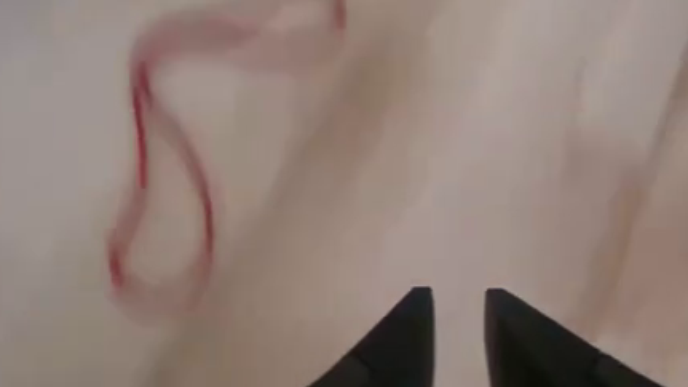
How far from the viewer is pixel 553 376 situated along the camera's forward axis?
63 mm

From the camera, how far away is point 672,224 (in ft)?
0.72

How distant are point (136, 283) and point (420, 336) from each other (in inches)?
4.51

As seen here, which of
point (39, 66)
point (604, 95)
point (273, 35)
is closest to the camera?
point (39, 66)

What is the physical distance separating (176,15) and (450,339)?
0.15 meters

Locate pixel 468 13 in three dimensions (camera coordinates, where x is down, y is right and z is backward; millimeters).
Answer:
(-79, 55, -228)

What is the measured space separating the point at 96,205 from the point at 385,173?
96 mm

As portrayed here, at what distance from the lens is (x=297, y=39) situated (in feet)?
0.67

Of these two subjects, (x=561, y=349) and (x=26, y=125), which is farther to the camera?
(x=26, y=125)

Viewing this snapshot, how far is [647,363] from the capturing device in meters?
0.20

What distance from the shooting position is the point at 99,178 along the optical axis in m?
0.17

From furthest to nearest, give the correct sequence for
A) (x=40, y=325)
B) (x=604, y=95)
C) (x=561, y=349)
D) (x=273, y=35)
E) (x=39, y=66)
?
(x=604, y=95) > (x=273, y=35) > (x=39, y=66) > (x=40, y=325) > (x=561, y=349)

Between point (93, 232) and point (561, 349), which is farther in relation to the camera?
point (93, 232)

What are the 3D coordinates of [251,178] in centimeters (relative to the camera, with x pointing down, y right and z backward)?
(-0.5, -3.1, -18.5)

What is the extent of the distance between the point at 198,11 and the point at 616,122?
0.606ft

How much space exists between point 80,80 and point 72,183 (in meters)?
0.04

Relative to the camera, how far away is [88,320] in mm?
161

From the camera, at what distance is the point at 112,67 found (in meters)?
0.19

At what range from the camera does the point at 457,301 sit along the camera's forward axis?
18.7 centimetres

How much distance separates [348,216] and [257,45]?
7.2cm

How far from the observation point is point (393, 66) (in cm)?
21.1

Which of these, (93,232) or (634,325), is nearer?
(93,232)

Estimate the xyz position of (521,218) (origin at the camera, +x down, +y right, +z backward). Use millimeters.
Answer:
(10, 72, -203)
